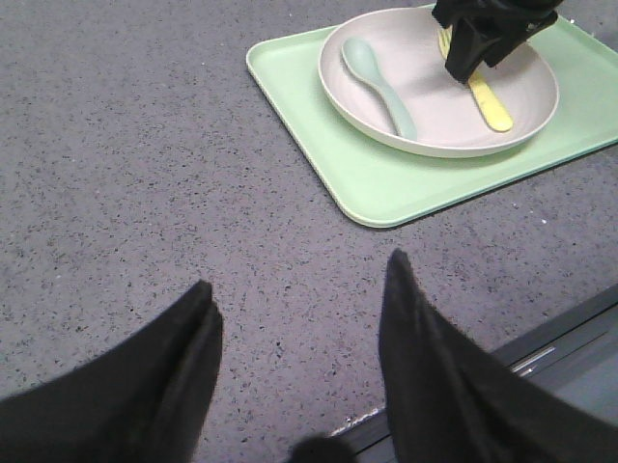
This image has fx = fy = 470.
Query: Find the real distance, not the image one, between point 508,338 and point 34,50. Round it. Don't use digits.
Result: Fifty-two centimetres
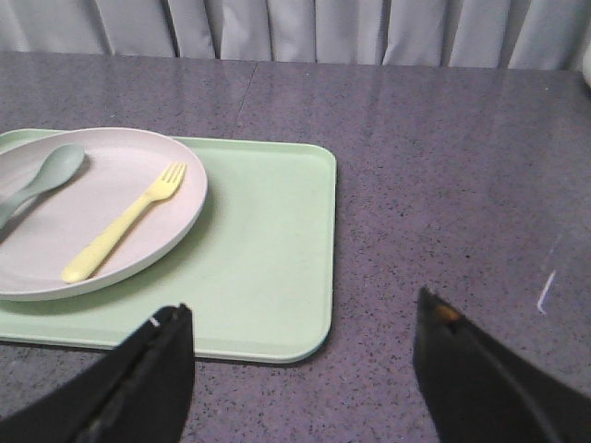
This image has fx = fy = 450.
Query: Find the real distance, not the image one, between point 354,130 and point 173,195. Round it. Don't use digits.
Result: Twenty-three centimetres
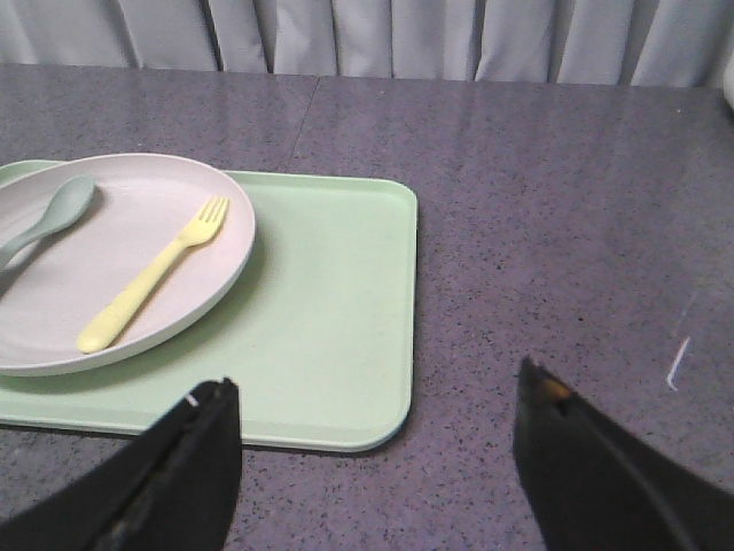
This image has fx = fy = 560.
Query: Find the real distance, not the image one, between point 36,93 and point 303,476. Round it. Don't use digits.
Result: Fifty-nine centimetres
